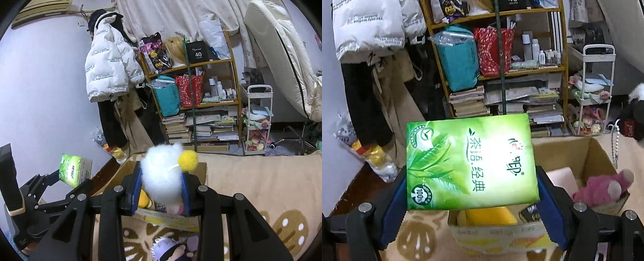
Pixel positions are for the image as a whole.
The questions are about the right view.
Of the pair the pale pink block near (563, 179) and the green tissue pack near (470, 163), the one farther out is the pale pink block.
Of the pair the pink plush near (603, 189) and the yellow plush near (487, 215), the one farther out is the yellow plush.
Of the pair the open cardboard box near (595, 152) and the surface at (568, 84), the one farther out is the surface at (568, 84).
